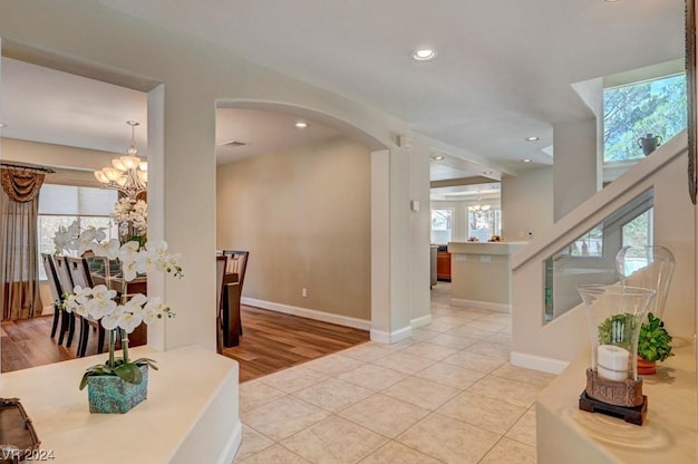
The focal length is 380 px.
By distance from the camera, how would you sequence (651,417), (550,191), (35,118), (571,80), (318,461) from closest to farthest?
(651,417) < (318,461) < (571,80) < (35,118) < (550,191)

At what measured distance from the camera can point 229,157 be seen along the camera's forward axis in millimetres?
6410

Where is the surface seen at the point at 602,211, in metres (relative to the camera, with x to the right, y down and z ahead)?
(2.03, -0.17, 3.06)

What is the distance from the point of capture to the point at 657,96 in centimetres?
518

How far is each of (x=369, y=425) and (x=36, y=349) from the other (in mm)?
3829

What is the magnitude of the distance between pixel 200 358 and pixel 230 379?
0.30 meters

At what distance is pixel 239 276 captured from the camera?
175 inches

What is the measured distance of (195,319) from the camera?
2504 millimetres

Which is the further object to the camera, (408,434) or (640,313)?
(408,434)

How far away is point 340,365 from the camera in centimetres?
354

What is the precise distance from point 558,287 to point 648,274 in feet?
4.04

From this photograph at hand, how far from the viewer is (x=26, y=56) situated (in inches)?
78.6

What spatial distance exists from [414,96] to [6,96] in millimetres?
3872

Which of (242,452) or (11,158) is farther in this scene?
(11,158)

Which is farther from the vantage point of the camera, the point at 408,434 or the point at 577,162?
the point at 577,162

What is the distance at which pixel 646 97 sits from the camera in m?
5.30

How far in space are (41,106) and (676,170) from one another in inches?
223

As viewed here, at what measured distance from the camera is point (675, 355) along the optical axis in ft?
6.67

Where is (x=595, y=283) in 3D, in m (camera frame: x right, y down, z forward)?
(2.09, 0.44, 3.23)

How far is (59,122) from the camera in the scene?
14.5 feet

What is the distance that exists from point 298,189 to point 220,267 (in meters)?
2.13

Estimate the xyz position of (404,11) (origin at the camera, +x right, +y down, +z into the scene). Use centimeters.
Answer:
(32, -128, 222)

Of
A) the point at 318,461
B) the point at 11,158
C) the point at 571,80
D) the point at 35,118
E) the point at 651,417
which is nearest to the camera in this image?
the point at 651,417
